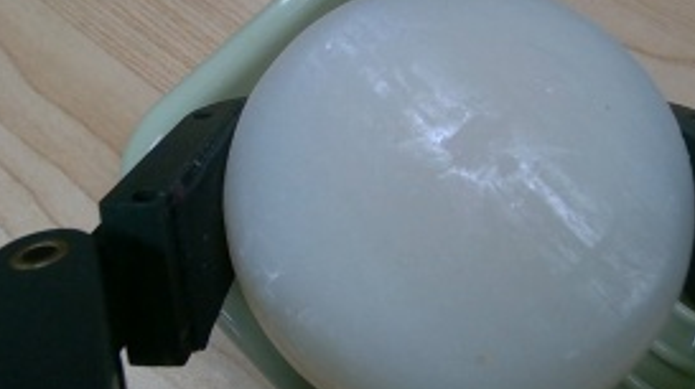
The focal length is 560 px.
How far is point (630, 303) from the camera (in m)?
0.065
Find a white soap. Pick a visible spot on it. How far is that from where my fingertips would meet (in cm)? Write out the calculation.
Where the fingertips would meet: at (440, 146), depth ~ 11.2 cm
White soap: at (459, 184), depth ~ 6.7 cm
Forward = object depth - fingertip depth = 6.7 - 11.2 = -4.5 cm
Right of the fingertips ~ -0.1 cm
Down from the fingertips ~ 0.2 cm
Straight-line distance = sqrt(forward**2 + right**2 + down**2) = sqrt((-4.5)**2 + (-0.1)**2 + 0.2**2) = 4.5 cm
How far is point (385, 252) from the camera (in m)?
0.066
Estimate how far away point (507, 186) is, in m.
0.067
